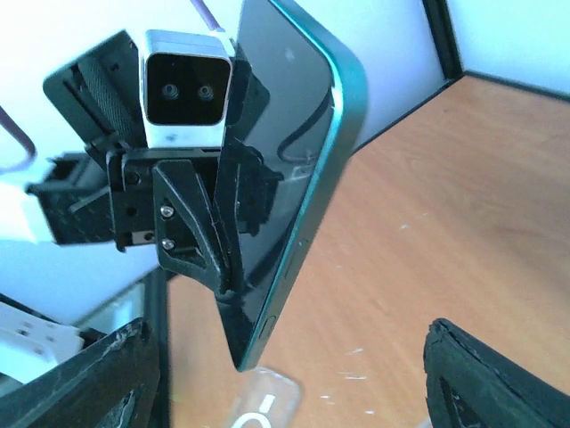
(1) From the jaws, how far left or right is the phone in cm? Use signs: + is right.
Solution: -0.2
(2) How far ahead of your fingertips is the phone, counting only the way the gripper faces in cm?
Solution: 1.8
